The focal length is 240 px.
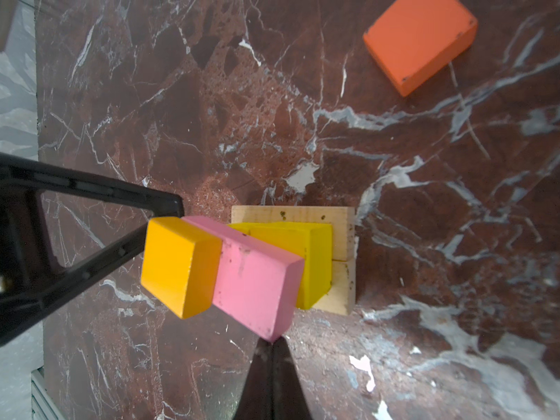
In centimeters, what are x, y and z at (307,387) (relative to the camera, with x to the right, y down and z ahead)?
(1.6, 10.1, 14.3)

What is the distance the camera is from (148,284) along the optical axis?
0.097m

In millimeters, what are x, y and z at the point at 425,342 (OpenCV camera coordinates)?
(67, 57, 112)

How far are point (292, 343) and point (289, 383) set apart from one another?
86 mm

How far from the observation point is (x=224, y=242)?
0.092 meters

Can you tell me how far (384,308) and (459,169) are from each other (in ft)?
0.225

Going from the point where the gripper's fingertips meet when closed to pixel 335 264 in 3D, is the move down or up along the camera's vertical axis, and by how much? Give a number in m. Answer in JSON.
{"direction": "up", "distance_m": 0.026}

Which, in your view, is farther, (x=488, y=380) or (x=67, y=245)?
(x=67, y=245)

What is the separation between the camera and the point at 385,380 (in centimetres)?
12.1

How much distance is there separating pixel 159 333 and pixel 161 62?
241 millimetres

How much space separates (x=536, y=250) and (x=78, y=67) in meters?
0.482

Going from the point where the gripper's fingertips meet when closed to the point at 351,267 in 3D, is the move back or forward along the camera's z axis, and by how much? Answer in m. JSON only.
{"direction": "forward", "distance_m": 0.028}

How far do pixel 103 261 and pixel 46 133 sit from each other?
0.468 m

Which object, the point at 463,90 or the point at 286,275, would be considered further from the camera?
the point at 463,90

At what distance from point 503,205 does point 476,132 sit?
3.0 centimetres

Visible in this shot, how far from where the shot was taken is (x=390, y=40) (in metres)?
0.106

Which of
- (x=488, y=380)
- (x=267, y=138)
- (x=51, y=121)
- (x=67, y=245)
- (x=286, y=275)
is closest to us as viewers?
(x=286, y=275)

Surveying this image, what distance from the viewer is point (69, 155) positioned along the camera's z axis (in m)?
0.342

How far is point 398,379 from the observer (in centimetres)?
11.8

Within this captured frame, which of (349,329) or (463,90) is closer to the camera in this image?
(463,90)

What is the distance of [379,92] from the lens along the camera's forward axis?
0.121m

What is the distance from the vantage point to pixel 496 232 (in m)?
0.100

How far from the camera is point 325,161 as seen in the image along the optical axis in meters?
0.136

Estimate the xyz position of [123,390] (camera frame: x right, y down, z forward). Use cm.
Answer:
(-18.2, 19.6, 26.4)

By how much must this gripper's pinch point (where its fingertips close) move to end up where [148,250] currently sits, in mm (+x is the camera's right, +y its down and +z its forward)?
(-50, -35, 4)

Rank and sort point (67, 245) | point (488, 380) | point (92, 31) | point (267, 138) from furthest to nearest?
point (67, 245) → point (92, 31) → point (267, 138) → point (488, 380)

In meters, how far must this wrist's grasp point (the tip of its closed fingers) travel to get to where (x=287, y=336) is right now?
0.061
